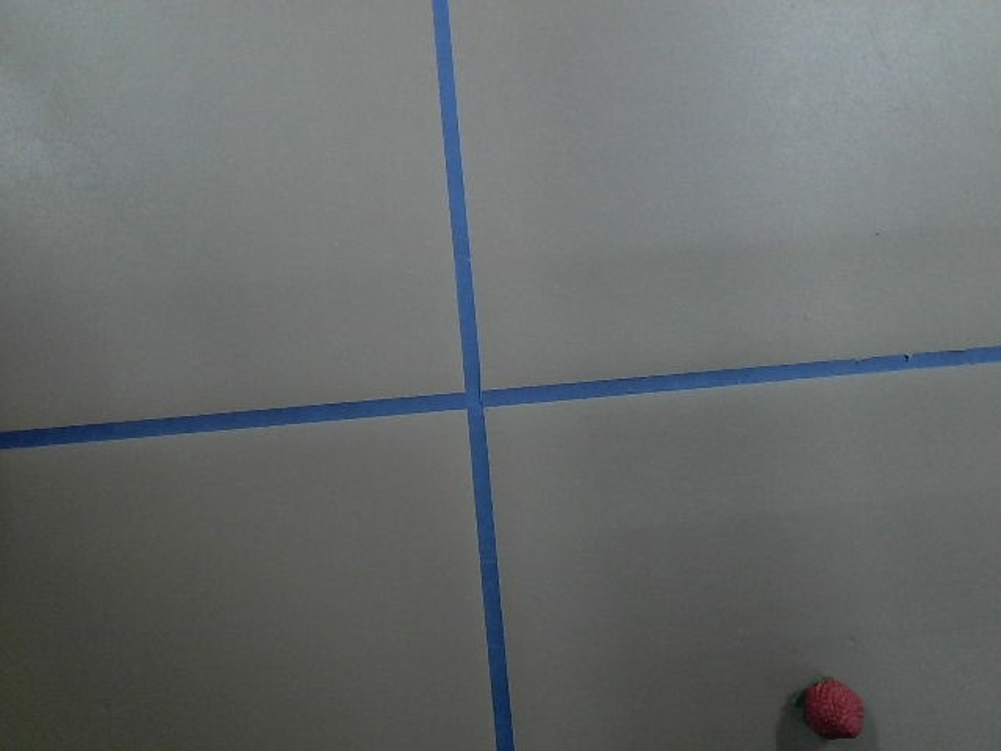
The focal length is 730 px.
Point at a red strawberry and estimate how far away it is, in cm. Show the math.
Pixel: (832, 707)
Opposite edges: (803, 708), (862, 708)
Size in the image = 862 - 803 = 59 px
True size ~ 3.0 cm
Depth = focal length * true size / size in the image = 730 * 3.0 / 59 = 37.1 cm
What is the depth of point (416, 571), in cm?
41.5
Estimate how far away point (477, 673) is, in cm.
41.0
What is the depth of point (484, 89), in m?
0.450
